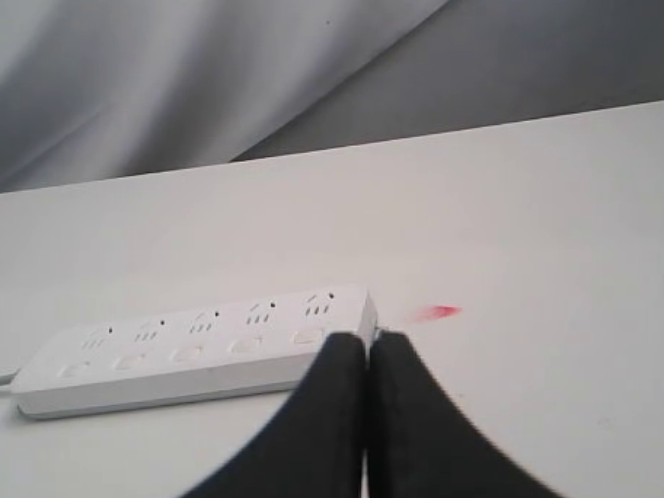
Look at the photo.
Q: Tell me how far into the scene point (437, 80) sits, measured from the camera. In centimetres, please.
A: 87.0
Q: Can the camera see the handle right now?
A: No.
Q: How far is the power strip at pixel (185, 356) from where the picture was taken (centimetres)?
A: 45.6
